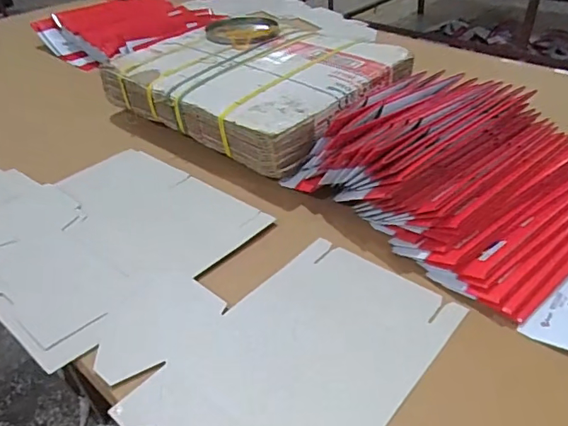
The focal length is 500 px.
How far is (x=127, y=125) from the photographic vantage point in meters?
1.069

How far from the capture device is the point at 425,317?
61.3 cm

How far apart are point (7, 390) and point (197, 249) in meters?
0.996

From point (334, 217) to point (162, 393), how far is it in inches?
14.76

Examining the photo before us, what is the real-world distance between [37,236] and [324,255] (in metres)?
0.446

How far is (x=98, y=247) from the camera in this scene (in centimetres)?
73.3

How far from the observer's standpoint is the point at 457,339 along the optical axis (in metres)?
0.583

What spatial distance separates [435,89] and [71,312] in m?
0.678

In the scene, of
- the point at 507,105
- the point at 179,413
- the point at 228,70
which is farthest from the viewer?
the point at 228,70

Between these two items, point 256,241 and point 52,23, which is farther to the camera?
point 52,23

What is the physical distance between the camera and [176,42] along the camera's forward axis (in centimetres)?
109.4

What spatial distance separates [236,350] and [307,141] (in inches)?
15.18

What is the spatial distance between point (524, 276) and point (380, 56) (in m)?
0.594

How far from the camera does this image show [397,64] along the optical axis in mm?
979

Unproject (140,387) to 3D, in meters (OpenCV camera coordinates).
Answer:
(-0.157, 0.191, 0.542)

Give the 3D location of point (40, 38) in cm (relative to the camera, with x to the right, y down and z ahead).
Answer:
(-70.7, -50.7, 144.3)

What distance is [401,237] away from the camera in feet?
2.329

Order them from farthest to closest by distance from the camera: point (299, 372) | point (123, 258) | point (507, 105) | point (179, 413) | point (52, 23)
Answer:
point (52, 23) → point (507, 105) → point (123, 258) → point (299, 372) → point (179, 413)

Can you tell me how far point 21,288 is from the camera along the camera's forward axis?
0.674 meters

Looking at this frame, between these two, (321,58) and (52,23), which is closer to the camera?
(321,58)

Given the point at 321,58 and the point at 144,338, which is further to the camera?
the point at 321,58

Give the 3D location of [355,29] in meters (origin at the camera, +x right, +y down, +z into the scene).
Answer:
(0.206, -0.530, 1.437)

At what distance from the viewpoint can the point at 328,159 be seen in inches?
28.77
